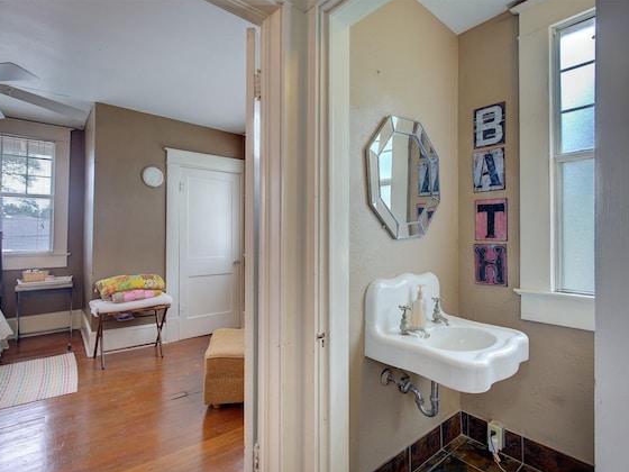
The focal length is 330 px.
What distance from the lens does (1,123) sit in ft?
11.9

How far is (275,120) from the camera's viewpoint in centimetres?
110

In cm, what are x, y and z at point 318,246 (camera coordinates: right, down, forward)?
(1, 4, 109)

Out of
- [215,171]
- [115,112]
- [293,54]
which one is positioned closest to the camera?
[293,54]

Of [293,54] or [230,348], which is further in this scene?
[230,348]

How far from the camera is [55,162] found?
3.90 m

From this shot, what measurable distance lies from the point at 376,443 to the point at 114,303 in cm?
260

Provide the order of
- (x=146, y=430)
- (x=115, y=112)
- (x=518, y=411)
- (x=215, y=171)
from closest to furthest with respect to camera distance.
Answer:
1. (x=518, y=411)
2. (x=146, y=430)
3. (x=115, y=112)
4. (x=215, y=171)

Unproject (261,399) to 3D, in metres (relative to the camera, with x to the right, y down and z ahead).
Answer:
(-0.18, 0.57, 1.15)

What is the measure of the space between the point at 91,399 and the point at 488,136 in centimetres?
306

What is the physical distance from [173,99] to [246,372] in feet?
9.32

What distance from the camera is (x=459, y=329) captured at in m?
1.49

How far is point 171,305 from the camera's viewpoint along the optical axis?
11.0 feet

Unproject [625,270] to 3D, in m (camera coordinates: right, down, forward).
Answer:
(0.34, 0.04, 0.35)

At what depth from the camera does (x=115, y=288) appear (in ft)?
9.86

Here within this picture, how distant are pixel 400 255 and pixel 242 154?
3124mm

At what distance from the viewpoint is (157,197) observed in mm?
3578

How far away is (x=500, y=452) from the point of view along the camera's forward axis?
165 centimetres

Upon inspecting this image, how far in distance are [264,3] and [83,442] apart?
234cm

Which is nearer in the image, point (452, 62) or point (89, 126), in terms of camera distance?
point (452, 62)

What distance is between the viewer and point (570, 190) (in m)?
1.49

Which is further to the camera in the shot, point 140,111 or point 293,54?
point 140,111

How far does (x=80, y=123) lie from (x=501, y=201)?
4.33 m
